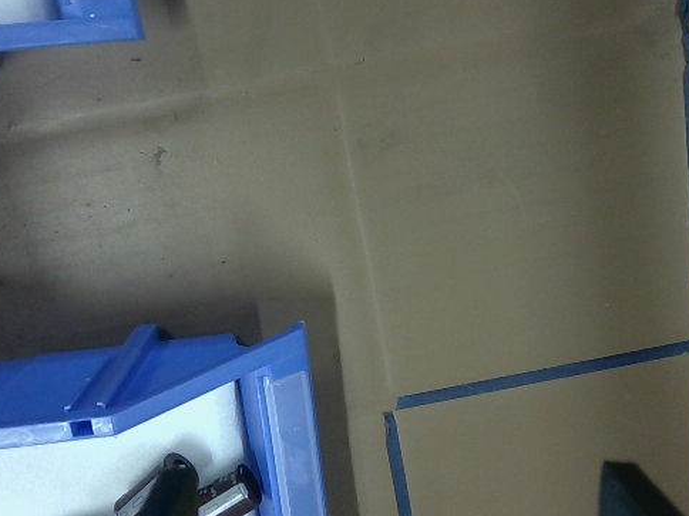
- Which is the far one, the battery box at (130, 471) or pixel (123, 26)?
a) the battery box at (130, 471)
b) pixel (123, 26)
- a)
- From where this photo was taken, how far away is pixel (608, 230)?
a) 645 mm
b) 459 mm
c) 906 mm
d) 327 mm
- b)
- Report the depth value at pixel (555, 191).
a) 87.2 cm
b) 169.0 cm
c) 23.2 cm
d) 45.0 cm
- d)
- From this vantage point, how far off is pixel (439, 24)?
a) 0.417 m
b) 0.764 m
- a)
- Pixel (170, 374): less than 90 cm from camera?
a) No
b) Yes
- b)
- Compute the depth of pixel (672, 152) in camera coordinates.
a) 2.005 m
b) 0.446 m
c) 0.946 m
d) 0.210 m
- b)
